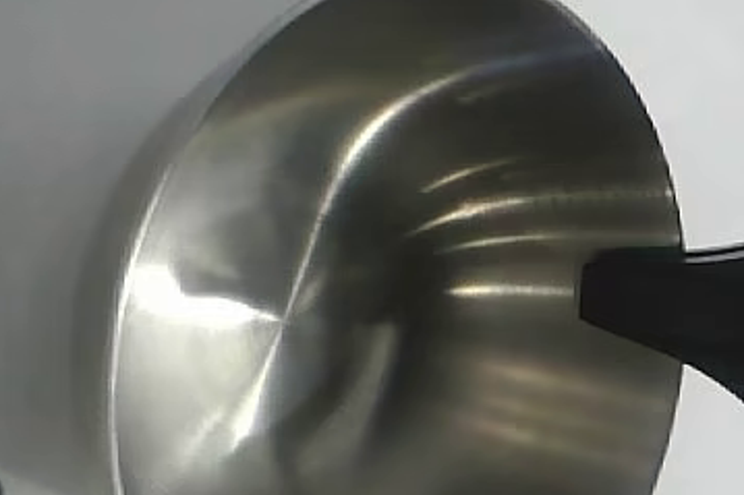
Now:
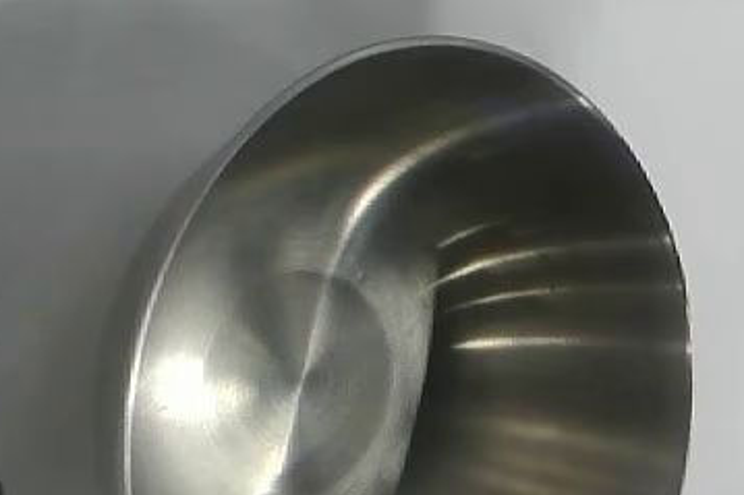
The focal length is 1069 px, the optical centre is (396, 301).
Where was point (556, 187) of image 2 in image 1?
[552, 130]
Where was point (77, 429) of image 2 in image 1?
[61, 365]
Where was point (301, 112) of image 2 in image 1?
[299, 43]
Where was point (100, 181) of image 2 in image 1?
[87, 111]
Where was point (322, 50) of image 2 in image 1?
out of view
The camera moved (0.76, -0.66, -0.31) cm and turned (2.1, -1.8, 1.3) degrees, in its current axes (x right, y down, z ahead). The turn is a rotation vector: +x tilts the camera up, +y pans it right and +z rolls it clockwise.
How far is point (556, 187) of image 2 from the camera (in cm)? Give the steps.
Match in image 1: (552, 130)
Lens distortion: small
Without the rotation = (552, 130) rotated by (-2.1, 1.8, -1.3) degrees = (582, 165)
Disparity in x = 582 - 556 = 26 px
Pixels from centre = 582 - 396 = 186 px
Depth = (focal length * move right - pixels from centre * move ahead) / disparity = (1069 * 0.76 - 186 * (-0.31)) / 26 = (812.44 - (-57.66)) / 26 = 870.1 / 26 = 33.5 cm
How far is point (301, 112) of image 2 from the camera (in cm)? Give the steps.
Match in image 1: (299, 43)
Lens distortion: small
Without the rotation = (299, 43) rotated by (-2.1, 1.8, -1.3) degrees = (328, 87)
Disparity in x = 328 - 301 = 27 px
Pixels from centre = 328 - 396 = -68 px
Depth = (focal length * move right - pixels from centre * move ahead) / disparity = (1069 * 0.76 - (-68) * (-0.31)) / 27 = (812.44 - 21.08) / 27 = 791.36 / 27 = 29.3 cm
